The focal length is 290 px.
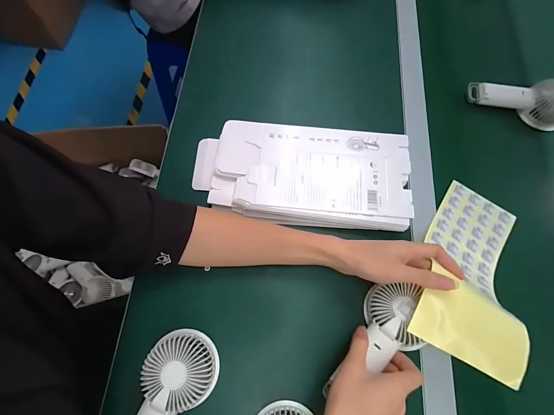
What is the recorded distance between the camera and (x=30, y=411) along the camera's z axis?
8.55 inches

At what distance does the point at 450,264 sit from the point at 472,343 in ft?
0.30

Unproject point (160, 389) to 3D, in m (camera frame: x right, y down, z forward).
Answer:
(-0.131, 0.205, 0.323)

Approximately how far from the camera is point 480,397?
2.324ft

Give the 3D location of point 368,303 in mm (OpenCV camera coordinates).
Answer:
(120, 127, 377)

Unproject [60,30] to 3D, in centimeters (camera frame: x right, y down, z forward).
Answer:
(-106.0, -86.6, 139.8)

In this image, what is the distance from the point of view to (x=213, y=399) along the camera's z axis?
1.179ft

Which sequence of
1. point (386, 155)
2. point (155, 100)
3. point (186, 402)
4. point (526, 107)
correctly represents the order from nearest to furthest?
point (186, 402), point (386, 155), point (526, 107), point (155, 100)

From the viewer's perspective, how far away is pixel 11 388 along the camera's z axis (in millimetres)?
204

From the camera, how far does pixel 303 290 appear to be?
40.0 cm

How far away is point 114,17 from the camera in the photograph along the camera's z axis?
136.4 centimetres

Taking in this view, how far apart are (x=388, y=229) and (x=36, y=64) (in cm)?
176.9

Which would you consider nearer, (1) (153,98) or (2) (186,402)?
(2) (186,402)

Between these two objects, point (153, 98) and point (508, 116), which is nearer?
point (508, 116)

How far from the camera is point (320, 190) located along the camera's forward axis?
0.42 metres

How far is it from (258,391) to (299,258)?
0.18m

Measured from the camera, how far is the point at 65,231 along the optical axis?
0.875 ft

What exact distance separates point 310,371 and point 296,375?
0.063 ft

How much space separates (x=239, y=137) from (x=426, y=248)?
30.7 cm

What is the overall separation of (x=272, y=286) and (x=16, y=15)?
169.1 cm

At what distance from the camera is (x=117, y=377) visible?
362mm

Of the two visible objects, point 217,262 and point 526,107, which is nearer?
point 217,262

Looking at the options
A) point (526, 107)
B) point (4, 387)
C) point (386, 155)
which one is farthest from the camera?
point (526, 107)
